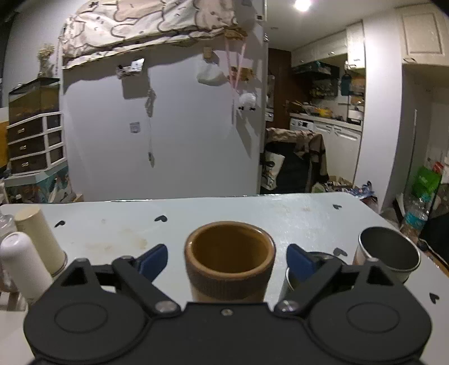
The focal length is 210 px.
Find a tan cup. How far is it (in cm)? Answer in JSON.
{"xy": [229, 257], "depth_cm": 19.4}
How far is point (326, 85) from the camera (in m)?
2.525
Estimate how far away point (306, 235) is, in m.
0.374
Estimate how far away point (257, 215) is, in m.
0.442
